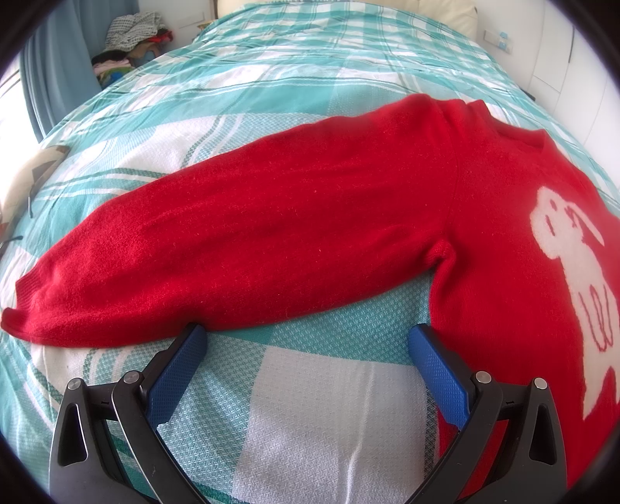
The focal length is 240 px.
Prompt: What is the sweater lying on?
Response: A plaid bedspread

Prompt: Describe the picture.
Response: A red sweater with a pale animal design lies spread out on a teal-and-white plaid bedspread, with two blue-padded gripper fingers in front of it.

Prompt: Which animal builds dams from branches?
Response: The beaver

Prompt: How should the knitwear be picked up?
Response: Gently, without pulling or stretching the knit

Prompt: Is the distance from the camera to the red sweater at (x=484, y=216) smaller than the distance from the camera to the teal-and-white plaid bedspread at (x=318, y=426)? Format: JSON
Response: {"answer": false}

